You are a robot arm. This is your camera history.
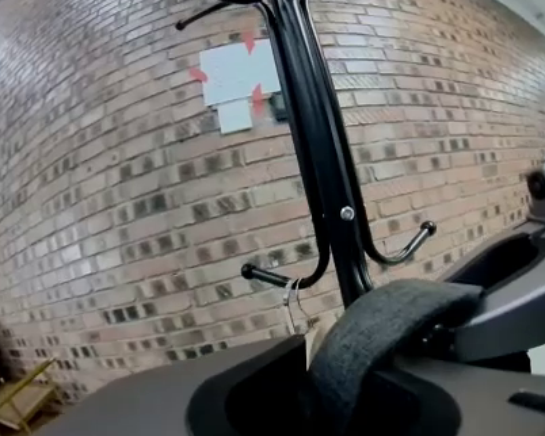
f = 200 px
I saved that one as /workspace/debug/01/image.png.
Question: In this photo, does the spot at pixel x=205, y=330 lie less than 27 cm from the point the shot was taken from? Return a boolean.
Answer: false

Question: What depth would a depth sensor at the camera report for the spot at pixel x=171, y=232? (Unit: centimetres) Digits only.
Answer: 57.9

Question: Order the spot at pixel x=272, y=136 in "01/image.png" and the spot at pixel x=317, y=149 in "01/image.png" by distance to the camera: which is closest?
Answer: spot at pixel x=317, y=149 in "01/image.png"

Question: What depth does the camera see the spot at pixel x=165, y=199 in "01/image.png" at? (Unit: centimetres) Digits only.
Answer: 57.9

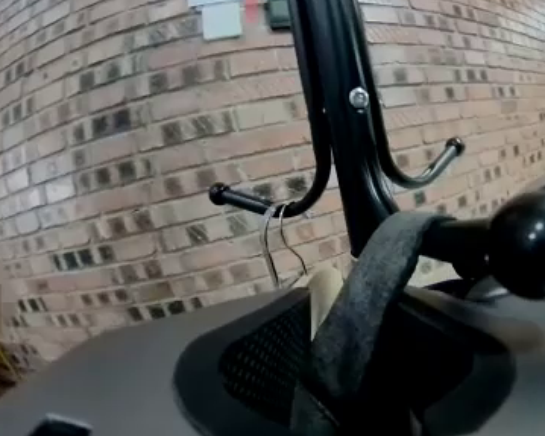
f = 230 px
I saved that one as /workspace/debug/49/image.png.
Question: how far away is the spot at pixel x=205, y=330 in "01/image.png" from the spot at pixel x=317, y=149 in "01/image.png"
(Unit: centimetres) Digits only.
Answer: 62.6

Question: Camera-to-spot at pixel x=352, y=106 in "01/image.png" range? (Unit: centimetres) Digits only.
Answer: 56.5

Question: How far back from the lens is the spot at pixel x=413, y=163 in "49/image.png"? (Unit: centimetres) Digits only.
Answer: 53.3

